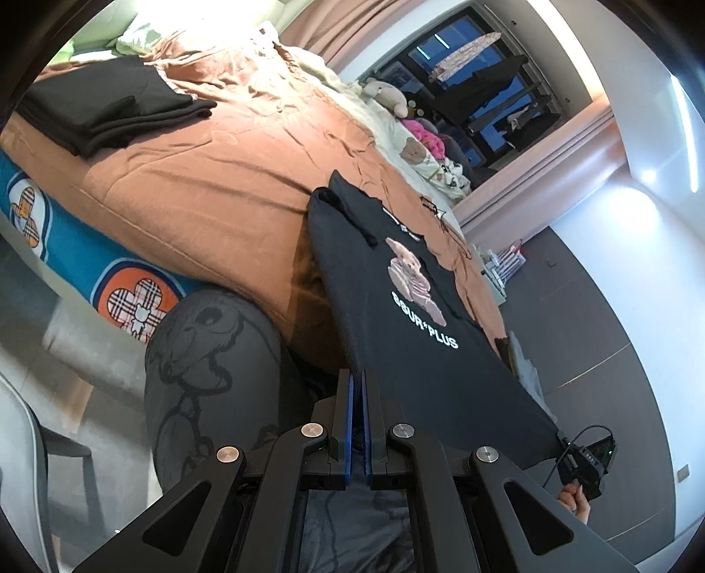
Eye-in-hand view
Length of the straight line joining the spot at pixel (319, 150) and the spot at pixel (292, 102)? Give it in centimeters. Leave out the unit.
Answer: 23.9
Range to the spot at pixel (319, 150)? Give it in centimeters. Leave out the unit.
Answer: 63.9
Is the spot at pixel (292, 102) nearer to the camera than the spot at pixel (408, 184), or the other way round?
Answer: spot at pixel (292, 102)
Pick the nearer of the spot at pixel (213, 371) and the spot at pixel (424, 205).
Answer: spot at pixel (213, 371)
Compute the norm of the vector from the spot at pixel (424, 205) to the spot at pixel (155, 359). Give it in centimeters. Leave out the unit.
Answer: 117.2
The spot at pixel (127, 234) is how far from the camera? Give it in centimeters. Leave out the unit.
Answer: 18.9
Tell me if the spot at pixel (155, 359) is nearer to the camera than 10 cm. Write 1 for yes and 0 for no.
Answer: 0
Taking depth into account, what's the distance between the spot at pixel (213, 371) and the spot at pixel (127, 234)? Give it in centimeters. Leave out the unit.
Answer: 16.2
